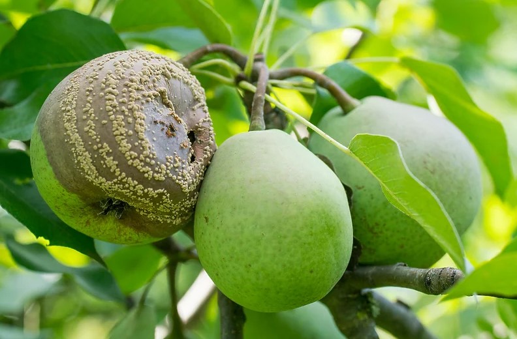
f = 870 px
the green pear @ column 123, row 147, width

6.8 cm.

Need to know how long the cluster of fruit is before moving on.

15.6 cm.

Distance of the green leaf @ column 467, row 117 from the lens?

41.3 cm.

